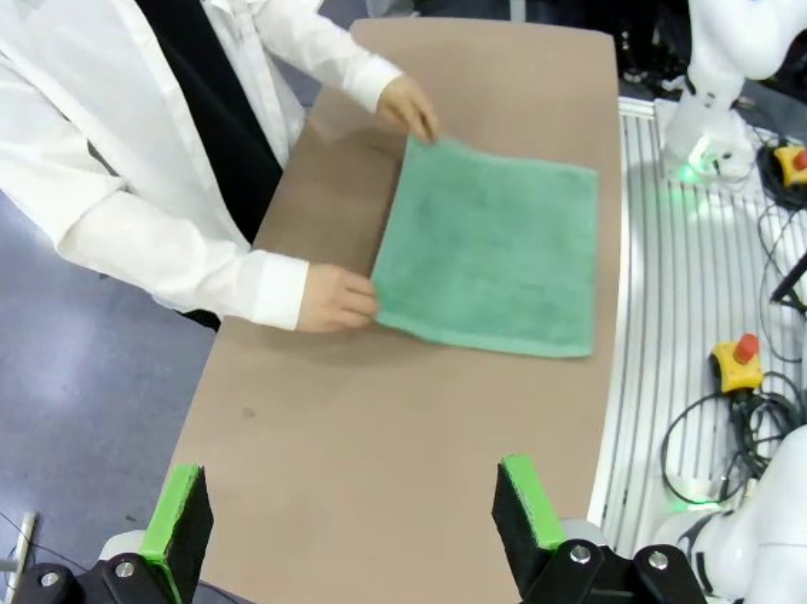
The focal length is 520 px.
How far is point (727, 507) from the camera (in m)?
0.597
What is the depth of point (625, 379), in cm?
77.2
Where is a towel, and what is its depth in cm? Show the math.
Location: (489, 245)
Edges: (384, 233), (593, 263)
Span in pixels = √((593 − 384)² + (263 − 233)²) = 211 px
Real span ≈ 33.1 cm
Depth = focal length × real span / span in pixels = 520 × 33.1 / 211 = 81.6 cm
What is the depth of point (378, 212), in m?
0.840
